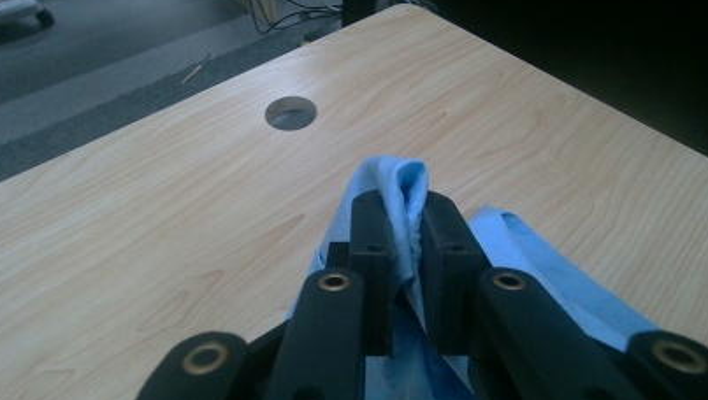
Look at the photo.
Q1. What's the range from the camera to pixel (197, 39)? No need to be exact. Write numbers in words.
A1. One hundred forty-eight centimetres.

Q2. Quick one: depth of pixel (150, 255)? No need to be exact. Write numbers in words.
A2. Twenty-seven centimetres.

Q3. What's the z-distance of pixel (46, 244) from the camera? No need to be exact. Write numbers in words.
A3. Twenty-eight centimetres.

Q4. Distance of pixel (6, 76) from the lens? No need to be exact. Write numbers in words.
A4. One hundred thirty-three centimetres.

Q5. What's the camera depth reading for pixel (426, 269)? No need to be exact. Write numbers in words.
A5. Nine centimetres.

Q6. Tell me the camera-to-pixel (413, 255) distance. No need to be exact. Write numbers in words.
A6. Nine centimetres.

